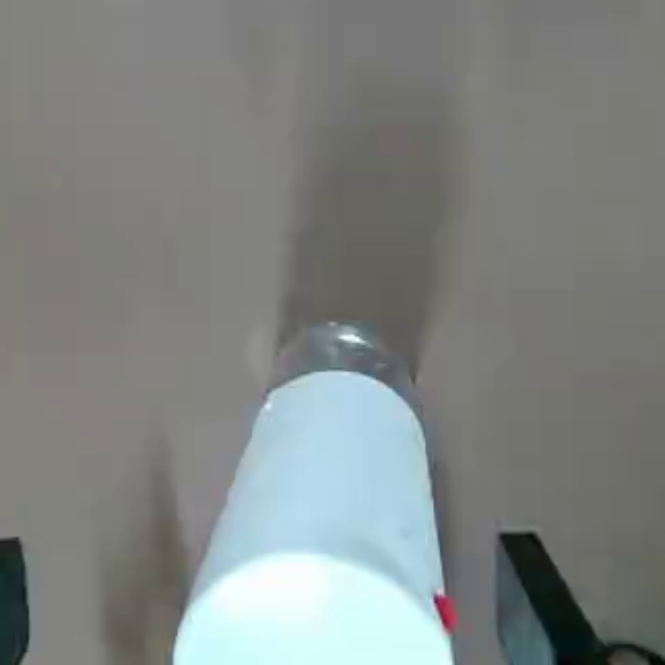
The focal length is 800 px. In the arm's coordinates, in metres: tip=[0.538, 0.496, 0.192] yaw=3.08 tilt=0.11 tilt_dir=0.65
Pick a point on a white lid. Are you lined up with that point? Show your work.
White lid: at (302, 653)
Where the gripper would land: (331, 309)
Error right in the image ≈ 0.007 m, ignoring height (the point only appears left of the landing spot because of the viewpoint)
Error up in the image ≈ -0.025 m
Image right, in the arm's axes = (cos(yaw), sin(yaw)) = (cos(3.08), sin(3.08)) = (-0.998, 0.062)
Image up, in the arm's axes = (-sin(yaw), cos(yaw)) = (-0.062, -0.998)
Move = error right × image right + error up × image up = 0.007 × (-0.998, 0.062) + (-0.025) × (-0.062, -0.998) = (-0.005, 0.025) m
New position = tip + move = (0.538, 0.496) + (-0.005, 0.025) = (0.533, 0.521) m
Length of the move = √((-0.005)² + 0.025²) = 0.025 m
Lined up (within 0.02 m)? 0.025 ≥ 0.02, so no
